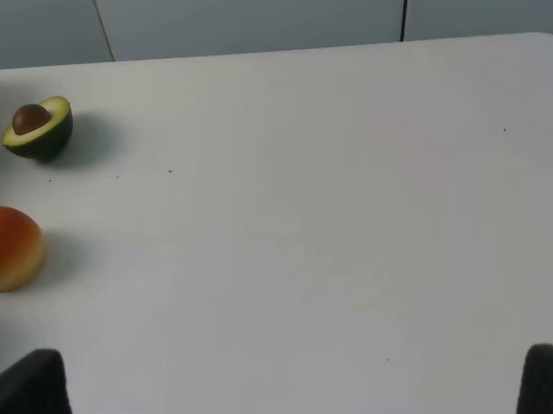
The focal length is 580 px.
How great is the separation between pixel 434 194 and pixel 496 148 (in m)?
0.085

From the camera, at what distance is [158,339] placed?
16.30 inches

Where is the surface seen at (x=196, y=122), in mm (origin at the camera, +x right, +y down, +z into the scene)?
(-78, -83, 573)

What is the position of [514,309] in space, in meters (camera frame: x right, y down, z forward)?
(0.169, 0.073, 0.419)

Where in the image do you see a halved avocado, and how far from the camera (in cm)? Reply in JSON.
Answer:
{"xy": [41, 130], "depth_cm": 53.0}

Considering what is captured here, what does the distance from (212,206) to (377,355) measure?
187 mm

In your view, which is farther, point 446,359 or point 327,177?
point 327,177

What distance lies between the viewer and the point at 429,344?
0.403 metres

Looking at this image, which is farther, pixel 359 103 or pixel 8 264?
pixel 359 103

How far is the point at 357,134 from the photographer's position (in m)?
0.551

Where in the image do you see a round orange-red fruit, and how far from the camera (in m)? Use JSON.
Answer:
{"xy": [5, 248], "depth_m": 0.427}

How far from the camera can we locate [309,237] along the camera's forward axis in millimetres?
470

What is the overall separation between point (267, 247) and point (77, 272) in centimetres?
15.0

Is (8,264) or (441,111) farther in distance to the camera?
(441,111)

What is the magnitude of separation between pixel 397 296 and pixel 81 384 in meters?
0.229

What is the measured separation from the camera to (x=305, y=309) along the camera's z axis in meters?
0.426

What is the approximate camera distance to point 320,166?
0.524 m

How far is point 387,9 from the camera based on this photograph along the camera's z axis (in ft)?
2.347

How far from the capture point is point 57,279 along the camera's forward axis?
0.454m
